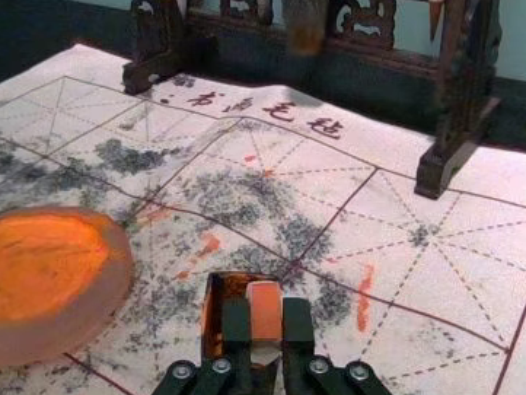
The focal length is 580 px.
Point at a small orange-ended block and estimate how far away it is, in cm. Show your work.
Pixel: (263, 308)
Endpoints: (264, 280), (264, 346)
Span in the image = 346 − 280 = 66 px
Physical span ≈ 1.7 cm
Depth = focal length × physical span / span in the image = 580 × 1.7 / 66 = 14.9 cm
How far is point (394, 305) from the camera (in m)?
0.254
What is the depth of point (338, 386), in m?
0.128
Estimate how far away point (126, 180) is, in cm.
35.8
